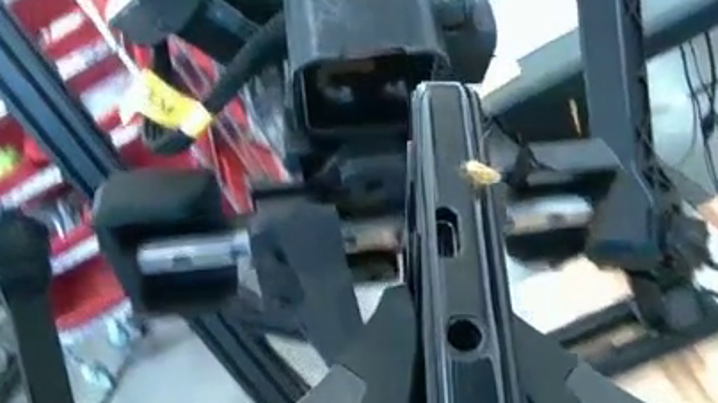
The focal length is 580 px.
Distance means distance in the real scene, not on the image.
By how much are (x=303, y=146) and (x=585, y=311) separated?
0.488m

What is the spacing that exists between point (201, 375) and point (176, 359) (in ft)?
1.085

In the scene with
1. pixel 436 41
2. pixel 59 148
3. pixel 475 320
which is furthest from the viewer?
pixel 59 148

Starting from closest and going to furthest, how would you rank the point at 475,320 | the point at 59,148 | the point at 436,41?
the point at 475,320
the point at 436,41
the point at 59,148

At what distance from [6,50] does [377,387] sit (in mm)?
451

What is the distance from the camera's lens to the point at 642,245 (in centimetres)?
44.2

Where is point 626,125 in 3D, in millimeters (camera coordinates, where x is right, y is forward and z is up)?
(214, 451, 61)

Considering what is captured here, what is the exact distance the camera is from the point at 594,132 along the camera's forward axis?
18.59 inches

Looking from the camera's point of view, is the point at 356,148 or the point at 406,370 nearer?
the point at 406,370

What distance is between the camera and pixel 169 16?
23.2cm

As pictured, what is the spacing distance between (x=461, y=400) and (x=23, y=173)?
115.84 inches

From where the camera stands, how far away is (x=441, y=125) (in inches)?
3.50

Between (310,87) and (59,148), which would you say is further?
(59,148)

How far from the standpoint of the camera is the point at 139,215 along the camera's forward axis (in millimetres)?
200

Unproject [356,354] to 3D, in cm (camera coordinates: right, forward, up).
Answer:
(0.0, 7.7, -2.1)

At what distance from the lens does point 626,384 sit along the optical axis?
1.678ft

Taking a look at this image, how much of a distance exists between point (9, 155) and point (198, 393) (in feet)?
4.503

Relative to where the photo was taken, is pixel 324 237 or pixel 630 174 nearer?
pixel 324 237

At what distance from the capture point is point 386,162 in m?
0.214

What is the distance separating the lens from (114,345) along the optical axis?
324.0 centimetres

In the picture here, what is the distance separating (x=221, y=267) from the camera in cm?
21.6

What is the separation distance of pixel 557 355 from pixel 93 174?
44.3 cm

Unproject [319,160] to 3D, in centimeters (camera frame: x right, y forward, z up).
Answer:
(-1.5, 21.7, 1.5)
